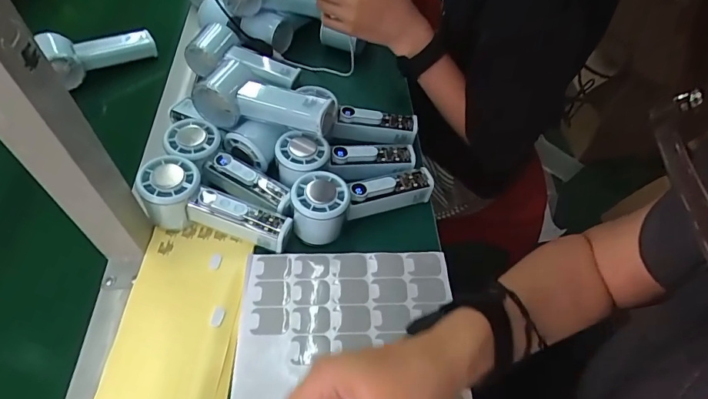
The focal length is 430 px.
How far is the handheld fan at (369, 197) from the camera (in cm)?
44.5
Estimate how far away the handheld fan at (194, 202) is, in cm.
43.4
